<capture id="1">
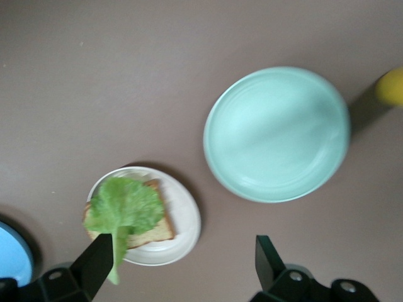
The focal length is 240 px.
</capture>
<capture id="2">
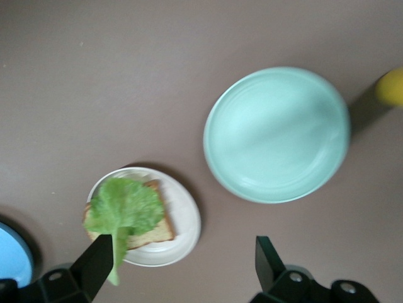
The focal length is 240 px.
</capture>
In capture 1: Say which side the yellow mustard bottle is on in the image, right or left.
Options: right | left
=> right
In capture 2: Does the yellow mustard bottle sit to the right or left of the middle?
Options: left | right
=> right
